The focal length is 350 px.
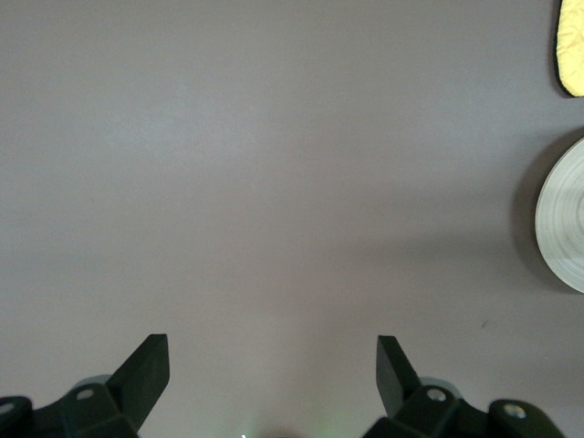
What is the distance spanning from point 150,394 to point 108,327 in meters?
0.631

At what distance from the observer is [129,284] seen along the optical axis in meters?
0.654

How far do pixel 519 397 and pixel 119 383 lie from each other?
0.801m

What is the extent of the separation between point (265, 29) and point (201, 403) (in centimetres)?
69.7

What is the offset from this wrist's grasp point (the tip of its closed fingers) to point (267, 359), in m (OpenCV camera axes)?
(-0.042, 0.198, 0.511)

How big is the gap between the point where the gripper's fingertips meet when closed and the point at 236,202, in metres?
0.476

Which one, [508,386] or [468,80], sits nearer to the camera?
[468,80]

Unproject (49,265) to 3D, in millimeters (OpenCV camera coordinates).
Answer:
(-455, 80, 651)

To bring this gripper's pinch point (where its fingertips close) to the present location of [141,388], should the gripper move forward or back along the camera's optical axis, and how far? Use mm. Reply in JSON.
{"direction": "back", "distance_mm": 39}

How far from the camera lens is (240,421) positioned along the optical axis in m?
0.703

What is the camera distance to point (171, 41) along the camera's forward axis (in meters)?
0.575

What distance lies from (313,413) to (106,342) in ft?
1.401

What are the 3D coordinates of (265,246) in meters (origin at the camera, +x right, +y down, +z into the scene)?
(-0.053, 0.043, 0.635)

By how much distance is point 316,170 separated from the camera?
607mm

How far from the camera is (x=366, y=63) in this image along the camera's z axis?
1.885ft

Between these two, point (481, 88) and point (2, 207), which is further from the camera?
point (2, 207)

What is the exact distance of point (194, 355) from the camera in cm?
67.8

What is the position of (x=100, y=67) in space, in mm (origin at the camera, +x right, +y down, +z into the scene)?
(-324, -260, 585)

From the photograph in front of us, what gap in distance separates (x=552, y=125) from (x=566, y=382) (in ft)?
1.588

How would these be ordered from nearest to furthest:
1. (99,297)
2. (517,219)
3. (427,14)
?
(427,14), (517,219), (99,297)

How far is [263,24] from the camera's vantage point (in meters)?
0.567

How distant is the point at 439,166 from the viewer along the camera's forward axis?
603 mm

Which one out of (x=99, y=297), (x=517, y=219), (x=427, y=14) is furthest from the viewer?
(x=99, y=297)

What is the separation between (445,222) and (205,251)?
43.0 centimetres

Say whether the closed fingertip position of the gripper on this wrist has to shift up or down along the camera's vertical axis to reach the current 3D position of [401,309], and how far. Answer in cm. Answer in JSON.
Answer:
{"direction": "down", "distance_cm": 9.8}

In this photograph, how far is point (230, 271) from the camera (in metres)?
0.645

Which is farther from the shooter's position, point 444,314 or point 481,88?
point 444,314
